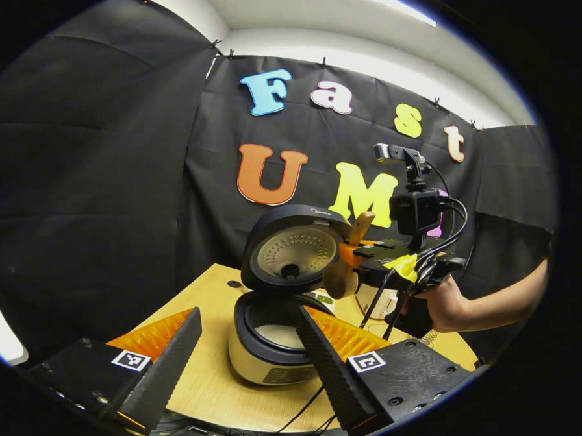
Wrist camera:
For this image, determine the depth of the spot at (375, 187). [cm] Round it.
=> The camera is 93 cm from the spot at (375, 187).
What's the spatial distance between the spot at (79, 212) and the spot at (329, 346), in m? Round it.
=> That's roughly 0.79 m.
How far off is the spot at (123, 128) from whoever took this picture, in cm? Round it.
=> The camera is 49 cm from the spot at (123, 128).
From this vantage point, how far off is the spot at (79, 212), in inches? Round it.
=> Depth: 16 in.
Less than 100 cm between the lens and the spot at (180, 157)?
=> yes
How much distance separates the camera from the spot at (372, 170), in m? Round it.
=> The camera is 0.92 m from the spot at (372, 170).
